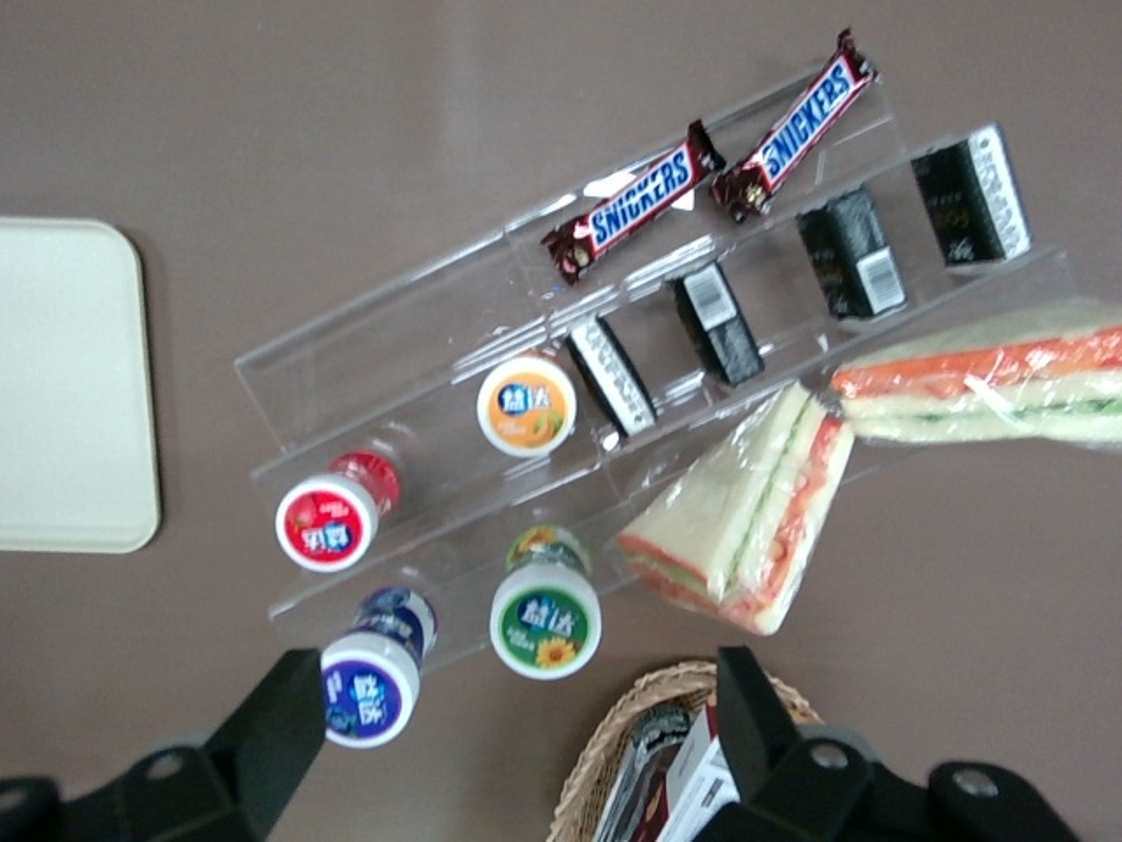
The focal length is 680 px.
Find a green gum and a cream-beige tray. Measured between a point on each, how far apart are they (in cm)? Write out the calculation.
Green gum: at (546, 614), depth ≈ 33.0 cm
Cream-beige tray: at (71, 386), depth ≈ 54.0 cm
Difference in the image plane ≈ 41.0 cm
Depth difference = 54.0 - 33.0 = 21.0 cm
Straight-line distance = √(difference in the image plane² + depth difference²) = √(41.0² + 21.0²) = 46.1 cm
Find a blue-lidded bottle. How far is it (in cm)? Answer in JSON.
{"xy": [372, 688], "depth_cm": 33.7}
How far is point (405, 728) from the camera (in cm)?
59.3
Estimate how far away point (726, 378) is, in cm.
40.5
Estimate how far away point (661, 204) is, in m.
0.473
